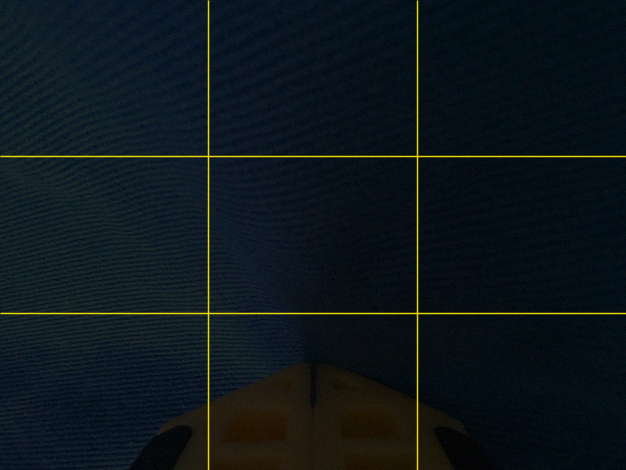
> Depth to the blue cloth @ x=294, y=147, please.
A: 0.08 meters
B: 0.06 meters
B
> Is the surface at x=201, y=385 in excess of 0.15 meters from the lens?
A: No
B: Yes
A
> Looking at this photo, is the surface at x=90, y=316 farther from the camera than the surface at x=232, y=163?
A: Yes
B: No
A
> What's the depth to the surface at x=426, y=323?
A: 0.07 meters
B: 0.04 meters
A
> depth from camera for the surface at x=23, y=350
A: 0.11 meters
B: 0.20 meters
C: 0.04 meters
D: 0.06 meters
A
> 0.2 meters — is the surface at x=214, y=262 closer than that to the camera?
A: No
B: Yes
B
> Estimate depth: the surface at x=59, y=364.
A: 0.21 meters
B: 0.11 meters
B
